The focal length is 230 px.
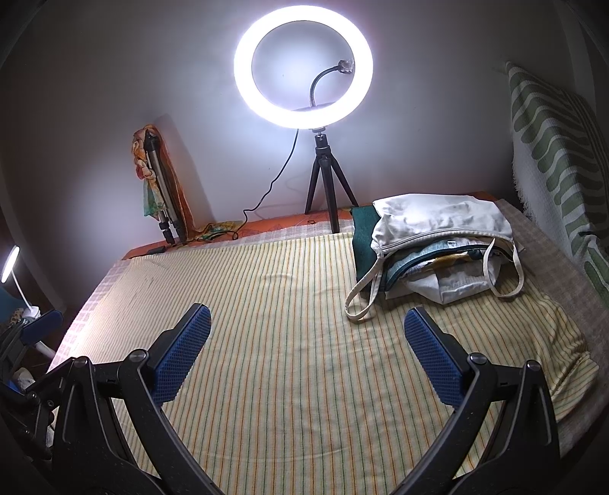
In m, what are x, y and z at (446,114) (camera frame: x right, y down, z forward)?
(0.346, -0.317, 0.439)

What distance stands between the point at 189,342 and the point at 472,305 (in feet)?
1.088

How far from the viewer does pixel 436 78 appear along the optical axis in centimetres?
39.0

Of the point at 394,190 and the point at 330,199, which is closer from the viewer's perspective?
the point at 330,199

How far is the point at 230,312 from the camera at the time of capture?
348 millimetres

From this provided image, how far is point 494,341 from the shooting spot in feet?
0.660

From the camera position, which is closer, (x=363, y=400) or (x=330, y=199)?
(x=363, y=400)

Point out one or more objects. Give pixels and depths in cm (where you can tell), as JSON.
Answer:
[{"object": "dark green cloth", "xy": [364, 244], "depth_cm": 34.0}, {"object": "striped sheet", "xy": [266, 289], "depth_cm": 37.7}, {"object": "lit ring light", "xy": [303, 65]}, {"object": "white bag", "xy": [437, 224], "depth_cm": 32.8}, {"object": "bed", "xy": [289, 342], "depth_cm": 28.6}, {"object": "green-patterned pillow", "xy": [551, 152]}]

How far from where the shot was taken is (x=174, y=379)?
66 millimetres

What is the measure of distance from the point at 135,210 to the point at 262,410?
68.5 centimetres

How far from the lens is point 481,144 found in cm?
46.5

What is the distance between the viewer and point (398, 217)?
350 mm

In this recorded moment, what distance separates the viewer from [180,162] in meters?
0.518

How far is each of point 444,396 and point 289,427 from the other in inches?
7.91

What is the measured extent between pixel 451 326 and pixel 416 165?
42.2cm

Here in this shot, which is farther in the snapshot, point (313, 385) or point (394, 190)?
point (394, 190)

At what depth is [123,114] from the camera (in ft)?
1.403

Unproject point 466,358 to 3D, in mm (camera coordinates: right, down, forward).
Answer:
(58, 42, 62)
